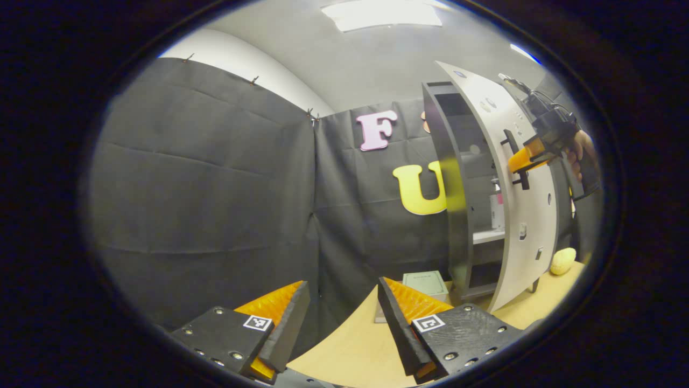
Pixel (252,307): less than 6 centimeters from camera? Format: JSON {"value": false}
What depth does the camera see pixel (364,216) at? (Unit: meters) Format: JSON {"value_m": 1.002}
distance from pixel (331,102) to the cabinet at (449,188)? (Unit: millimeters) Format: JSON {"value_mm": 2942}
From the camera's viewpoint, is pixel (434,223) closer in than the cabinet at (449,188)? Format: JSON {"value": false}
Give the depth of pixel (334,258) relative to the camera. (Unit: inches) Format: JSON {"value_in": 40.3}
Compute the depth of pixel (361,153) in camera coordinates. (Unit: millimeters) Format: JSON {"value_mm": 1107}
